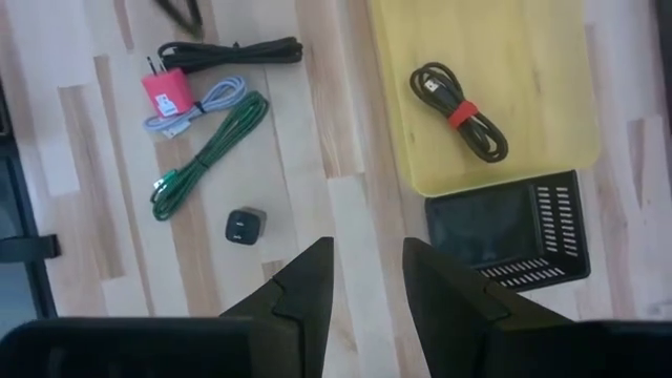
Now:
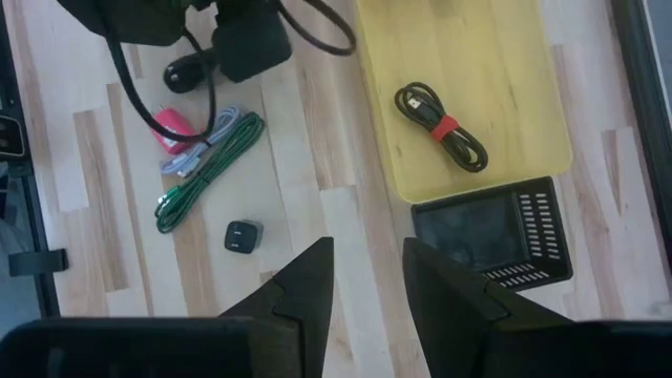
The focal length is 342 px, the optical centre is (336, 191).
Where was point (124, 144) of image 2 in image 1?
[116, 124]
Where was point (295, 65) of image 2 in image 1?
[303, 41]
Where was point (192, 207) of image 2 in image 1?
[191, 193]
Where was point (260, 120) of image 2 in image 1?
[264, 100]
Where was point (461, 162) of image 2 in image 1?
[479, 151]
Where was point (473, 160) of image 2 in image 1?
[491, 149]
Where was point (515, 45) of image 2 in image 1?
[542, 24]
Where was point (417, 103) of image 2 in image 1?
[434, 86]
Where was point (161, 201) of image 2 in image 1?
[157, 186]
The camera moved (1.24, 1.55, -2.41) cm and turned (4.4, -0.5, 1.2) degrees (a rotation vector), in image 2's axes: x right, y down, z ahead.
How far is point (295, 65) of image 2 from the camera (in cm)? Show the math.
In image 1: (303, 41)
Lens distortion: small
Without the rotation = (303, 41) rotated by (-4.4, 0.5, -1.2) degrees = (304, 72)
Shift in x = 304 - 295 = 9 px, too small to triangulate
Estimated depth ≈ 40.5 cm
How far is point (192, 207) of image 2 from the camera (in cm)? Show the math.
In image 1: (191, 193)
Lens distortion: small
Without the rotation = (191, 193) rotated by (-4.4, 0.5, -1.2) degrees = (194, 222)
Shift in y = 222 - 207 = 15 px
Pixels from centre = 222 - 191 = 31 px
Depth = (focal length × move down - pixels from centre × move ahead) / shift = (342 × 1.55 - 31 × (-2.41)) / 15 = (530.1 - (-74.71)) / 15 = 604.81 / 15 = 40.3 cm
